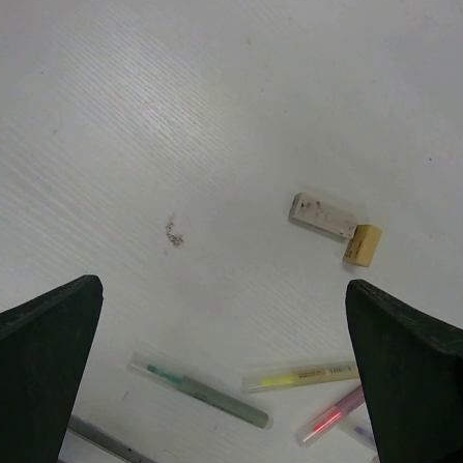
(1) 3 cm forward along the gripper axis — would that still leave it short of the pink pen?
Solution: no
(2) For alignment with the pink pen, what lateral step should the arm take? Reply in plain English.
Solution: Lining my fingers up with the pink pen takes a sideways move of 8.0 cm to the right.
